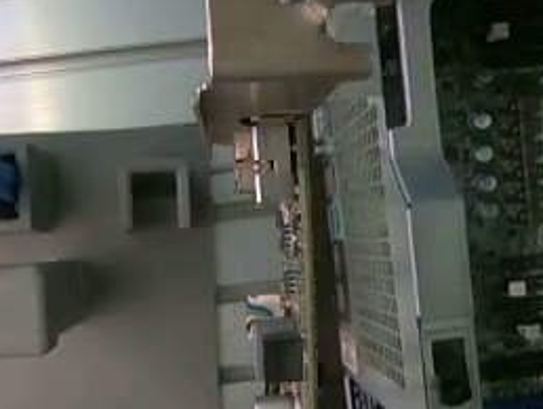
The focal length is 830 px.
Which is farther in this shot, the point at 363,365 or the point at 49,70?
the point at 49,70

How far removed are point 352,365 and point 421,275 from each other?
0.447 ft

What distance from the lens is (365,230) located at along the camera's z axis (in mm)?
309

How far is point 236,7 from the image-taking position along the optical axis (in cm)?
13.7

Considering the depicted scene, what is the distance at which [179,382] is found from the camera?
39.5 cm

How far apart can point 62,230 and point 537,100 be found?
23.1 centimetres

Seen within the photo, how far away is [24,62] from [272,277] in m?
0.16

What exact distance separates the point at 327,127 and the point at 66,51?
13.4 centimetres

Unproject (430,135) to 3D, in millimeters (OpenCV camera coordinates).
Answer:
(48, -20, 259)

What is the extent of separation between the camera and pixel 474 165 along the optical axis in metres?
0.40

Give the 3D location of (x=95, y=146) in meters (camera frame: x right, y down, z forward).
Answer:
(-0.084, -0.027, 0.398)

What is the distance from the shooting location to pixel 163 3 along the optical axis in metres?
0.41

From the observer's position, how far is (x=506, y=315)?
391mm

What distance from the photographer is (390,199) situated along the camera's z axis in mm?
259

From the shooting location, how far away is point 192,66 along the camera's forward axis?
408 mm

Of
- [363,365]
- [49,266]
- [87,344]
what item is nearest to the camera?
[49,266]

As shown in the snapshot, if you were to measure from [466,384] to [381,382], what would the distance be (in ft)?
0.22

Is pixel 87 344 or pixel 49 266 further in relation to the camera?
pixel 87 344

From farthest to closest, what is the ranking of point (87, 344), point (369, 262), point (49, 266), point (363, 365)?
1. point (87, 344)
2. point (363, 365)
3. point (369, 262)
4. point (49, 266)

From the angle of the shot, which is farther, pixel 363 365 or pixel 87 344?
pixel 87 344

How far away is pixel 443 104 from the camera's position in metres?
0.40

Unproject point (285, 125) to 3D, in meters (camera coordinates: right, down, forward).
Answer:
(0.002, -0.013, 0.146)

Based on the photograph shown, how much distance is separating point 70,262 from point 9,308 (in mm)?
120
